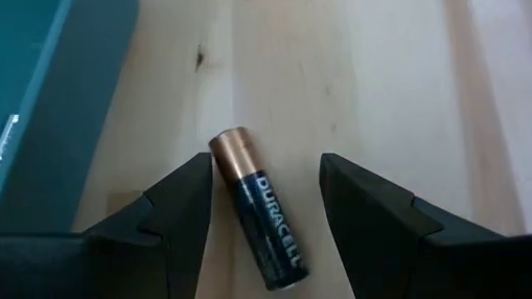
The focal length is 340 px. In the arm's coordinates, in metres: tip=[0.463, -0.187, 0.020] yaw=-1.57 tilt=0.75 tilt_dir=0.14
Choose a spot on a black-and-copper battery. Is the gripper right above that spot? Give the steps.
Black-and-copper battery: at (258, 222)
Spot straight below the gripper: (266, 173)
Gap right in the image ≈ -0.003 m
Gap up in the image ≈ -0.015 m
Image right, in the arm's axes = (cos(yaw), sin(yaw)) = (cos(-1.57), sin(-1.57)) = (0.001, -1.000)
Image up, in the arm's axes = (-sin(yaw), cos(yaw)) = (1.000, 0.001)
Move = gap right · image right + gap up · image up = -0.003 · (0.001, -1.000) + (-0.015) · (1.000, 0.001) = (-0.015, 0.003) m
Goal = tip + move = (0.463, -0.187) + (-0.015, 0.003) = (0.448, -0.184) m
Distance to move = √((-0.015)² + 0.003²) = 0.015 m
Lined up (within 0.02 m)? 0.015 < 0.02, so yes
